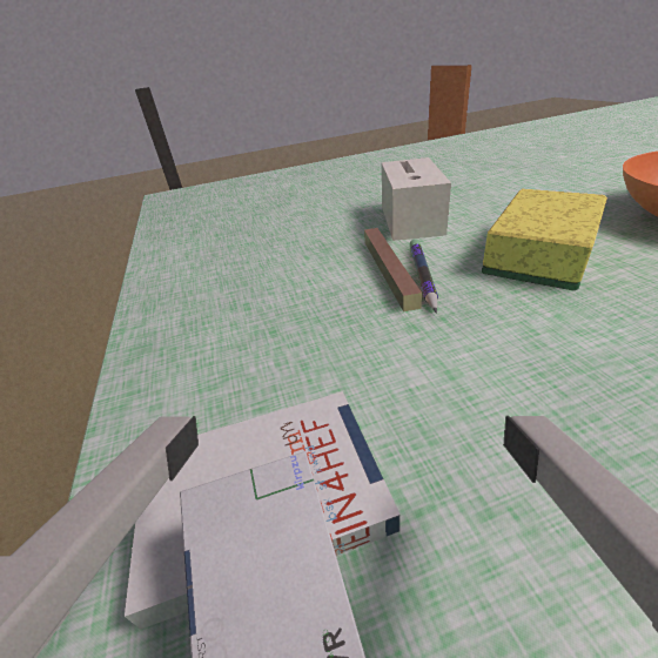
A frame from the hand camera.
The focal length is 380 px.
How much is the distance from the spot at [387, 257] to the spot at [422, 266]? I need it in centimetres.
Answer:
Approximately 3.0 cm.
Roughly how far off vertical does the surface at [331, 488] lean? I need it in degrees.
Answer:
Approximately 90°.
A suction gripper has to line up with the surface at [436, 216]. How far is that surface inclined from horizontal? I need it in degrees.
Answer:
Approximately 90°.
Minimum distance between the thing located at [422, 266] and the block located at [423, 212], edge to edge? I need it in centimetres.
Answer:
Approximately 2.2 cm.
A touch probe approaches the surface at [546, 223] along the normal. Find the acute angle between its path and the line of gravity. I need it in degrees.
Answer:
Approximately 0°.
